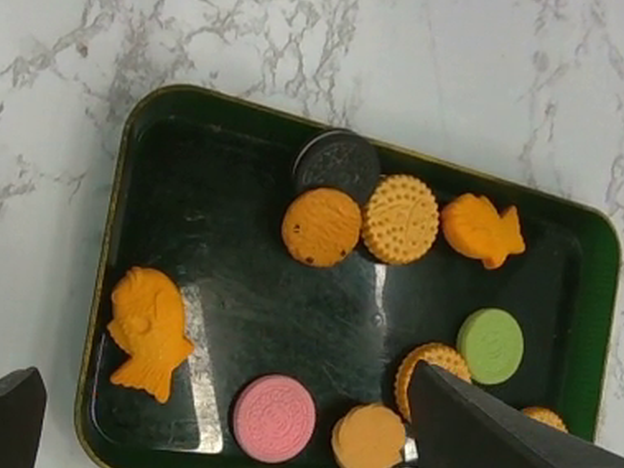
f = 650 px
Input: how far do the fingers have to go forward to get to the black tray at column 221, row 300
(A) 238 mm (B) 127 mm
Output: (B)
